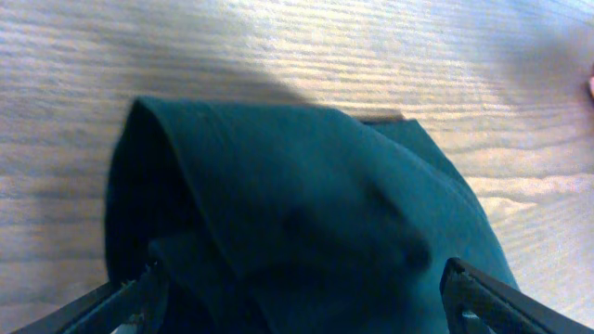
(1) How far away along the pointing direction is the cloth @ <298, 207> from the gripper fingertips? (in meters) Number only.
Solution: 0.056
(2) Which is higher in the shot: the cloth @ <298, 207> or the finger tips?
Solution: the cloth @ <298, 207>
